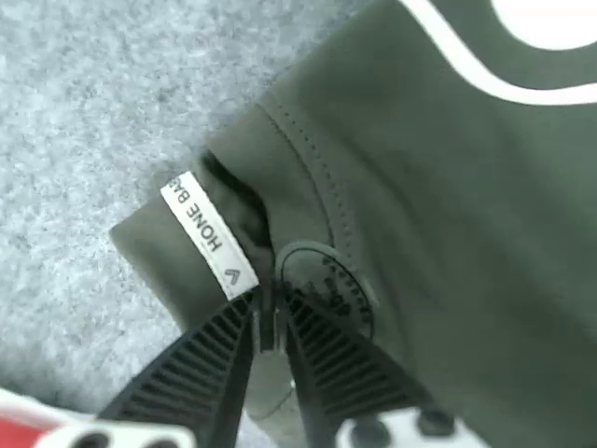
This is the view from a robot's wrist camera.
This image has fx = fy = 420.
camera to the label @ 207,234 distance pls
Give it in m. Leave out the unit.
0.128

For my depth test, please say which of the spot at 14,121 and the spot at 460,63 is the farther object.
spot at 14,121

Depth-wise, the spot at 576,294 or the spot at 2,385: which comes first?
spot at 576,294

